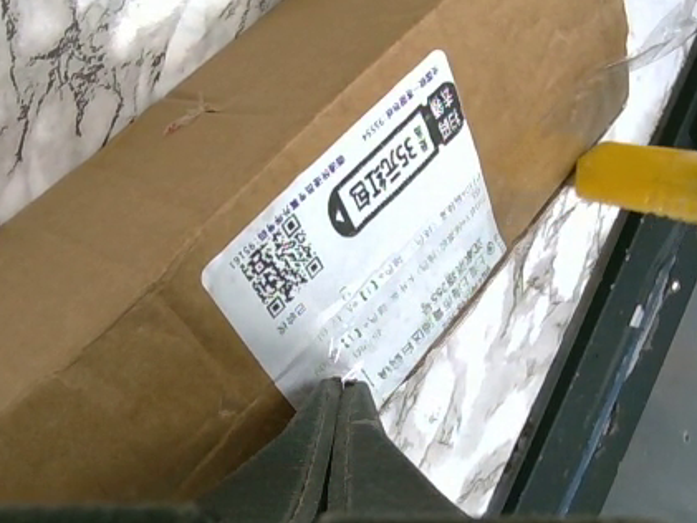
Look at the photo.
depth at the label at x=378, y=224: 14.3 centimeters
